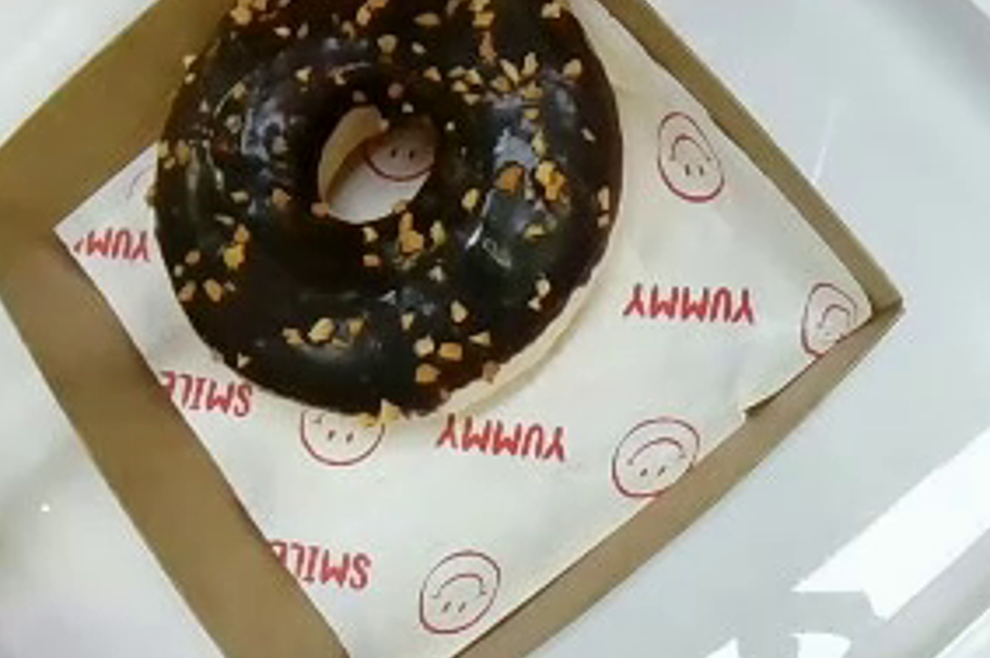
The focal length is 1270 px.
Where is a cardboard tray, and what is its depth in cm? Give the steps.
Pixel: (99, 120)
Edges: (128, 508), (684, 44)
Size in the image = sqrt((684 - 128)^2 + (508 - 44)^2) = 724 px
Actual size: about 13.4 cm
Distance from the camera = focal length * actual size / size in the image = 1270 * 13.4 / 724 = 23.5 cm
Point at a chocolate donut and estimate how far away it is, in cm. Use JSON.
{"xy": [372, 320], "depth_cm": 22.0}
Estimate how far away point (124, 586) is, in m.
0.257
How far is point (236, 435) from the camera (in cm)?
25.7
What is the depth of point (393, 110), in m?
0.230
